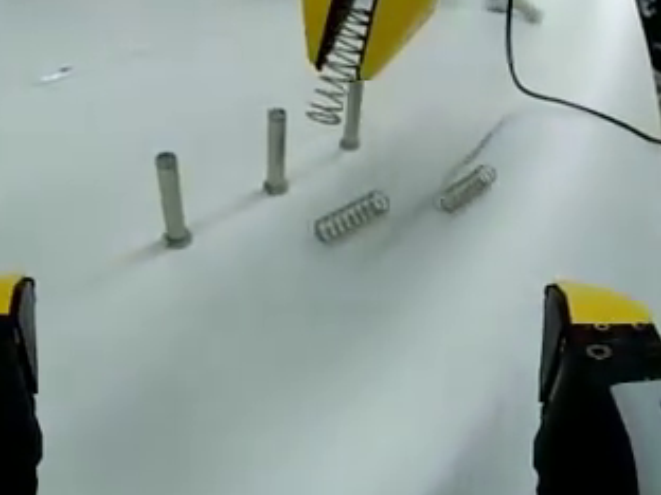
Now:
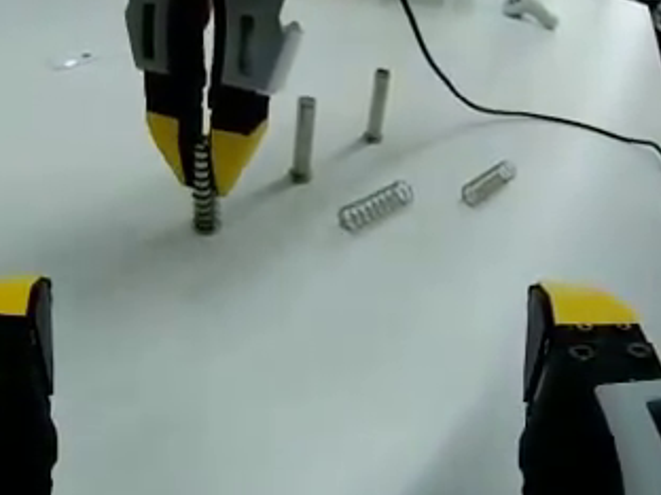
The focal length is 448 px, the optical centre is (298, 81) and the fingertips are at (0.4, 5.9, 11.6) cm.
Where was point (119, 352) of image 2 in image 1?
[104, 360]
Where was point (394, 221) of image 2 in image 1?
[371, 231]
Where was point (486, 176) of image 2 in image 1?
[465, 181]
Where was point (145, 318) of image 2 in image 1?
[127, 328]
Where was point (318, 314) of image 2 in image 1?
[295, 326]
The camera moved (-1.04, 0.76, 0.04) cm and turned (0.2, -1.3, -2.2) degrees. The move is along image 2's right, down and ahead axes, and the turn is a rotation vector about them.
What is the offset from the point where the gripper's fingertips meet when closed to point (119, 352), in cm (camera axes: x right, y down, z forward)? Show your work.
In image 1: (104, 360)
Lens distortion: too large to triangulate
Depth ≈ 15.8 cm
Right of the camera ≈ -7.8 cm
Down from the camera ≈ 11.8 cm
From the fingertips = (right, down, depth) − fingertips = (-7.8, 11.8, 15.8) − (0.4, 5.9, 11.6) = (-8.2, 5.9, 4.2) cm
If I closed now, would that point be between the fingertips? no
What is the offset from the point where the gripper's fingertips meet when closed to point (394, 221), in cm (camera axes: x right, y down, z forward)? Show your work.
In image 1: (371, 231)
Lens distortion: too large to triangulate
Depth ≈ 25.8 cm
Right of the camera ≈ 5.8 cm
Down from the camera ≈ 8.5 cm
From the fingertips = (right, down, depth) − fingertips = (5.8, 8.5, 25.8) − (0.4, 5.9, 11.6) = (5.4, 2.6, 14.2) cm
If I closed now, would that point be between the fingertips? no
